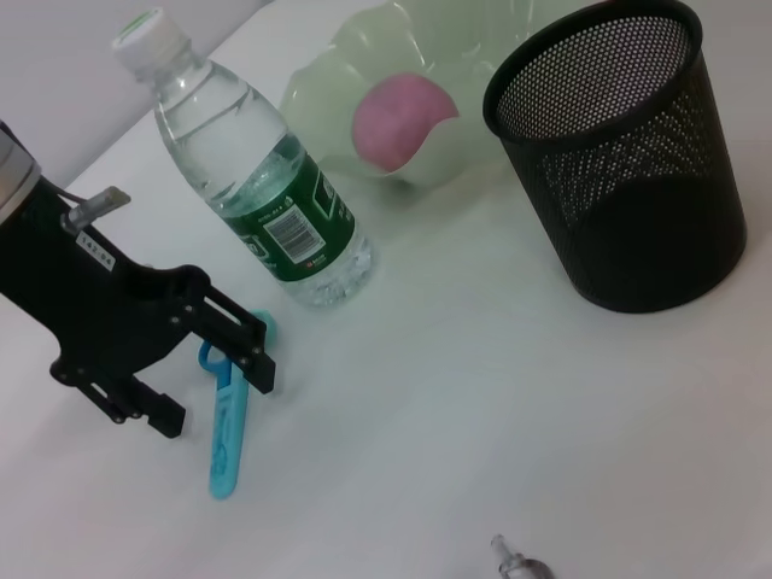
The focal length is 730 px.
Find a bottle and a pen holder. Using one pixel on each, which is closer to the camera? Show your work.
Bottle: at (232, 145), depth ≈ 35.8 cm
Pen holder: at (633, 85), depth ≈ 31.3 cm
Comparison: 31.3 < 35.8
Closer: pen holder
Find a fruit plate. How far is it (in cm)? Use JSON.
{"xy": [454, 42], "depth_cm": 53.5}
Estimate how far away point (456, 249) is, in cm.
40.7
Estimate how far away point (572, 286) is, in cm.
34.7
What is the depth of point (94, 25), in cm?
76.2
